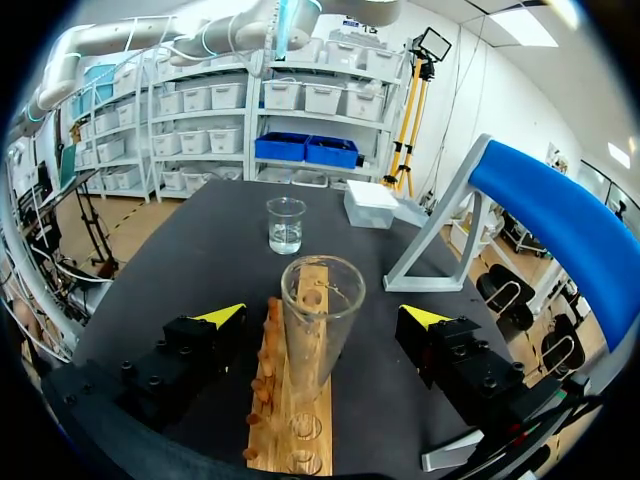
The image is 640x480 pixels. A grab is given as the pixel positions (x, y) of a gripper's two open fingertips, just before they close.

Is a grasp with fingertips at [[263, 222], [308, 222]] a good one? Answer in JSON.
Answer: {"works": true}

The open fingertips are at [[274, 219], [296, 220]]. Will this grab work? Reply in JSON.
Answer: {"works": false, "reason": "too_narrow"}

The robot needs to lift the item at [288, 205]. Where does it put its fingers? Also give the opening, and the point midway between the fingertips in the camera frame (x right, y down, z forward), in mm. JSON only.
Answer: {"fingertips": [[260, 220], [310, 223]], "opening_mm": 86, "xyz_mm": [-67, -20, 359]}

